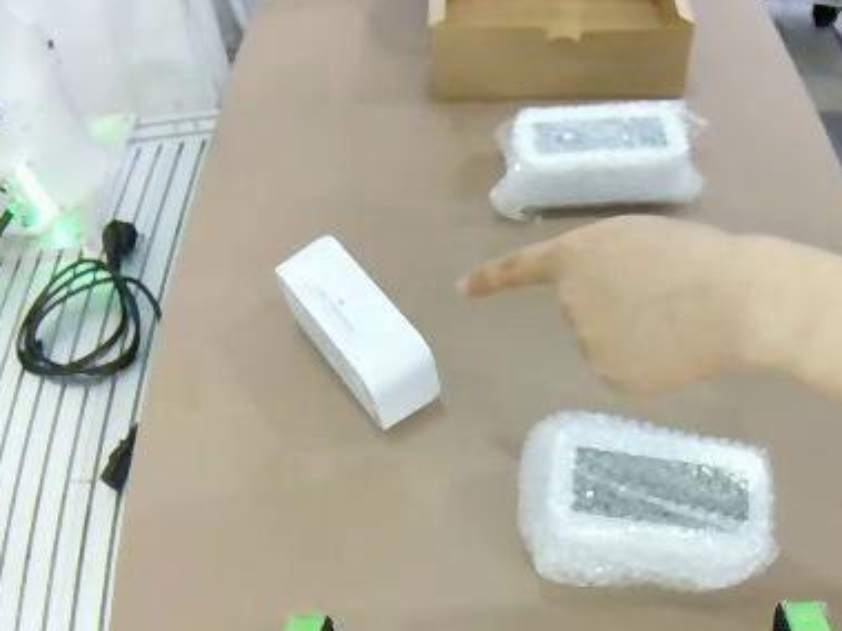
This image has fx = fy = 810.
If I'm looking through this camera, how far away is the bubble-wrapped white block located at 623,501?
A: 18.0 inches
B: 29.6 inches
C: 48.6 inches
A
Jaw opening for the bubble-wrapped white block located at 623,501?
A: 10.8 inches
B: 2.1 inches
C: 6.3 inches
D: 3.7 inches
D
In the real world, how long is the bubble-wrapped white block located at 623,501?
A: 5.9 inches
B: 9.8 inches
A
